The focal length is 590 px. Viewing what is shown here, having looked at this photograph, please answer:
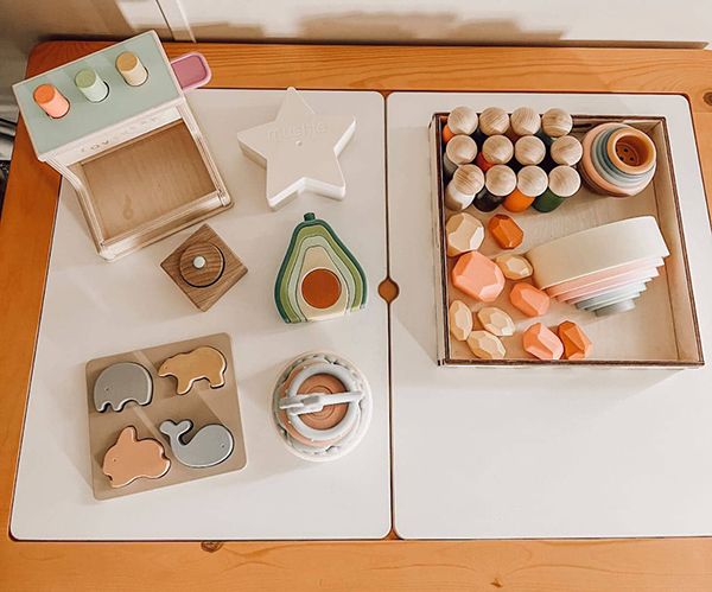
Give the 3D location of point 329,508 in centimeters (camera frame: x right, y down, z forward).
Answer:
(-3, 26, 73)

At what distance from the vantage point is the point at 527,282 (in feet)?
2.59

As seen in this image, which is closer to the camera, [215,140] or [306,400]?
[306,400]

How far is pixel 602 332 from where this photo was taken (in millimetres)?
781

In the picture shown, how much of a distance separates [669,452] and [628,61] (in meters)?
0.58

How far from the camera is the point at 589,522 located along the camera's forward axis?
73 centimetres

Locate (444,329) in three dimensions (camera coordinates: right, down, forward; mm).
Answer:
(111, 42, 736)

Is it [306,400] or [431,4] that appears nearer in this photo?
[306,400]

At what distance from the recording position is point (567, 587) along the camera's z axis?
721mm

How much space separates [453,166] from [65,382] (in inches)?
22.9

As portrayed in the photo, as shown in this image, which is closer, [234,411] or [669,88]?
[234,411]

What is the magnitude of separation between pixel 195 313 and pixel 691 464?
2.21ft

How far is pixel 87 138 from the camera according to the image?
671 mm

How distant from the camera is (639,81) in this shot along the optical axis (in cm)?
89

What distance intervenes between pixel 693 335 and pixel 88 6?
3.08ft

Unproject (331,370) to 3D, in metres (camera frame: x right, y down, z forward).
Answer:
(-0.03, 0.09, 0.73)

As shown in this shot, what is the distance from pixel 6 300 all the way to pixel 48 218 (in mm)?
124

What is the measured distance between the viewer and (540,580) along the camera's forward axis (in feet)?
2.36

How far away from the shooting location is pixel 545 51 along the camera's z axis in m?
0.89

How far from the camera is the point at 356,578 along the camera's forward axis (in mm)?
719

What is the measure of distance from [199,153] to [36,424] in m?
0.41
